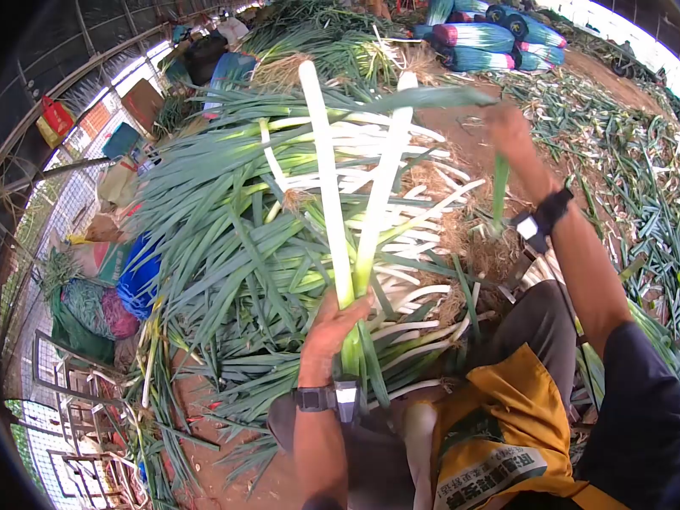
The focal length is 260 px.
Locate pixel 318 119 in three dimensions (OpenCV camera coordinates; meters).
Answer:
(-0.028, -0.160, 0.280)

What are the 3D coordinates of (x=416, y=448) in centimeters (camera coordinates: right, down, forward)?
(12.4, 33.7, 34.8)

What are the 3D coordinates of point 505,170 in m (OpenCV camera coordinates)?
(0.291, -0.152, 0.380)

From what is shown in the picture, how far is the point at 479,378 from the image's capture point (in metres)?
0.396

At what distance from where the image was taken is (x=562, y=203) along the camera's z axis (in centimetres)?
24.1

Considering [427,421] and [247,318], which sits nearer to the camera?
[427,421]

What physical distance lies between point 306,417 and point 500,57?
2591 millimetres

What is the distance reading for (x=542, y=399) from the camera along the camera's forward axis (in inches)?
11.61

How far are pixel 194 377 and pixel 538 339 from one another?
3.897 ft

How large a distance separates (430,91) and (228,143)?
24.11 inches

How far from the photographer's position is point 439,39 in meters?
1.419

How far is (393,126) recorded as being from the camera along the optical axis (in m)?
0.692

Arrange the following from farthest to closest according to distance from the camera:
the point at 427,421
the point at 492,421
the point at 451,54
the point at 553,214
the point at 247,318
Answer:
the point at 451,54 > the point at 247,318 > the point at 427,421 > the point at 492,421 > the point at 553,214

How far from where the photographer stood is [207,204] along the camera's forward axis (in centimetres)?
63.5

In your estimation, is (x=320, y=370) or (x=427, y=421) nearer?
(x=320, y=370)

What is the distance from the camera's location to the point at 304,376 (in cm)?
32.7

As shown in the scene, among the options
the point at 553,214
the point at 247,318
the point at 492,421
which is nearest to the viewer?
the point at 553,214

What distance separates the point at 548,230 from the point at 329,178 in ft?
0.992

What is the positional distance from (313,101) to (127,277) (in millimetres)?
1237

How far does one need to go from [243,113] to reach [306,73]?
1.713 ft

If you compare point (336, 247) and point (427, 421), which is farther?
point (427, 421)

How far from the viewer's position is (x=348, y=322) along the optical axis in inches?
13.22

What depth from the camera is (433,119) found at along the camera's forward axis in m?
1.309
